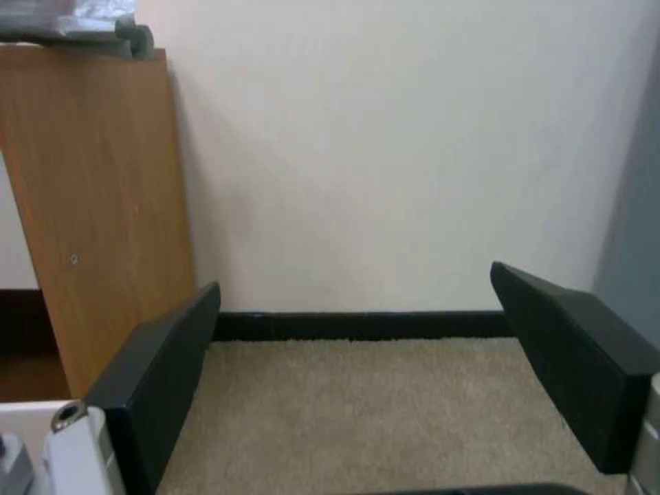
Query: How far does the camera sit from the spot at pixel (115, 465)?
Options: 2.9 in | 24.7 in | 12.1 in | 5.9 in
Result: 2.9 in
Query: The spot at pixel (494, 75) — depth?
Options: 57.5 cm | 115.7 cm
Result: 57.5 cm
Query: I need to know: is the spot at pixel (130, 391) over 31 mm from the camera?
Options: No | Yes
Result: Yes
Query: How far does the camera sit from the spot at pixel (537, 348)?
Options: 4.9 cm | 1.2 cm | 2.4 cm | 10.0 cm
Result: 10.0 cm
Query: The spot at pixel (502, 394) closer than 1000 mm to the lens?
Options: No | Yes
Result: Yes
